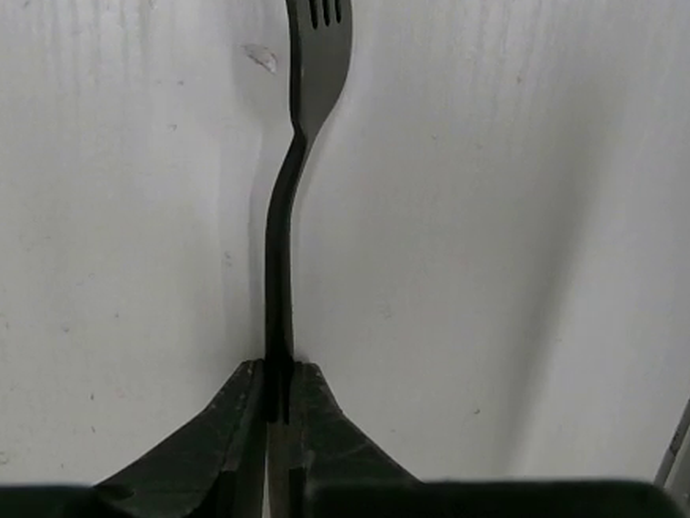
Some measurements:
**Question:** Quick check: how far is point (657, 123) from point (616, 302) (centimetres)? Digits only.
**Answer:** 4

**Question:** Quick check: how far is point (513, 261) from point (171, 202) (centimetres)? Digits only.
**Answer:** 8

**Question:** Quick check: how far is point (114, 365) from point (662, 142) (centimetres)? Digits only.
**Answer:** 13

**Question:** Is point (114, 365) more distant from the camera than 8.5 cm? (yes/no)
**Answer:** Yes.

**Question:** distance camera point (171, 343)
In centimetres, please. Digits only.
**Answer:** 14

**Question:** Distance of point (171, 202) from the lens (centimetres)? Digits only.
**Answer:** 13

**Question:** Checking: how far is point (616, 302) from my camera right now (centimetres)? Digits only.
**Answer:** 15

